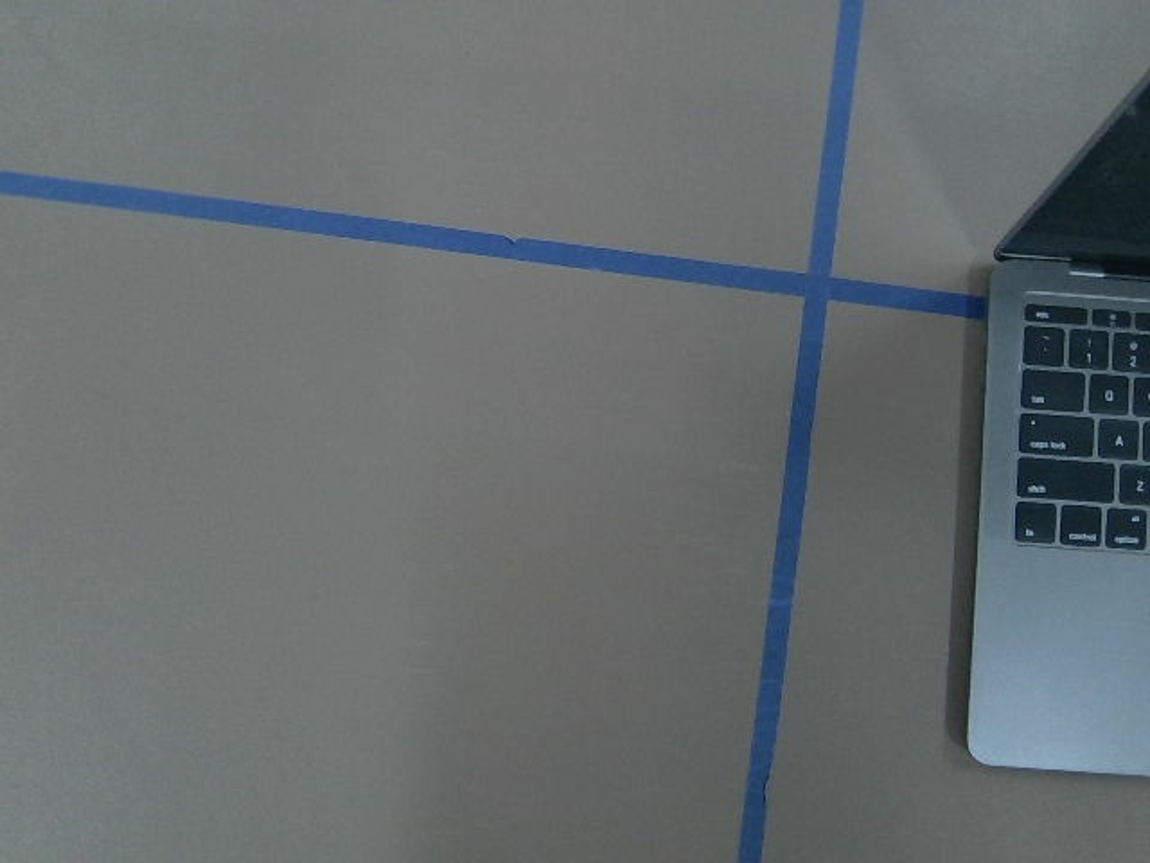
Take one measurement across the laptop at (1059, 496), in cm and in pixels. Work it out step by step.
Real size ≈ 24.2 cm
Edge pixels: (1059, 177), (1059, 768)
Size in pixels = 768 − 177 = 591 px
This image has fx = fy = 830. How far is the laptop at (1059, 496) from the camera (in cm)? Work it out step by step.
Depth = focal length × real size ÷ size in pixels = 830 × 24.2 ÷ 591 = 34.0 cm
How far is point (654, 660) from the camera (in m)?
0.360
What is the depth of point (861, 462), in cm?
36.3
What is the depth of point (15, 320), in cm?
36.1
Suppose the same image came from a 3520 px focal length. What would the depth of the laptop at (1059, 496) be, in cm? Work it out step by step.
Depth = focal length × real size ÷ size in pixels = 3520 × 24.2 ÷ 591 = 144.1 cm
